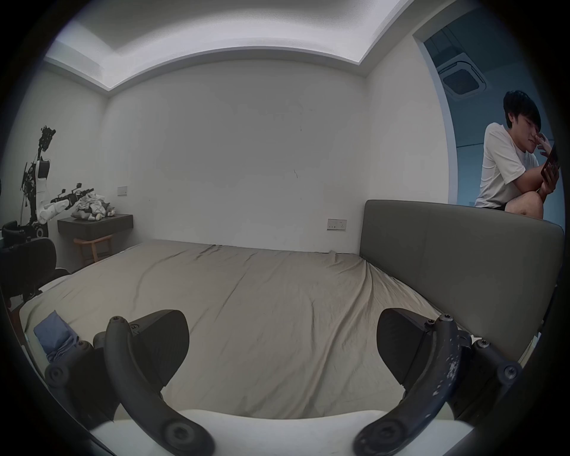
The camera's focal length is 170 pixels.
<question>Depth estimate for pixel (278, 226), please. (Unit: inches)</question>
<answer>Pixel (278, 226) appears at a camera distance of 54.1 in.</answer>
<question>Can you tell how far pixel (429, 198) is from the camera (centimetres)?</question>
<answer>The estimated depth of pixel (429, 198) from the camera is 70.4 cm.</answer>
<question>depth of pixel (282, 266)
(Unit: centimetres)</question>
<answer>In this image, the depth of pixel (282, 266) is roughly 107.2 cm.</answer>
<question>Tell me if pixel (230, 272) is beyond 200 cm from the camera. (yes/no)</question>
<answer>No.</answer>
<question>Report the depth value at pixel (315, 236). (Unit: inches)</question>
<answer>Pixel (315, 236) has a depth from the camera of 55.6 in.</answer>
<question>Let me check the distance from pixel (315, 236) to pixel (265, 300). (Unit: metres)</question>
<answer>Straight-line distance, pixel (315, 236) to pixel (265, 300): 0.841 m.</answer>
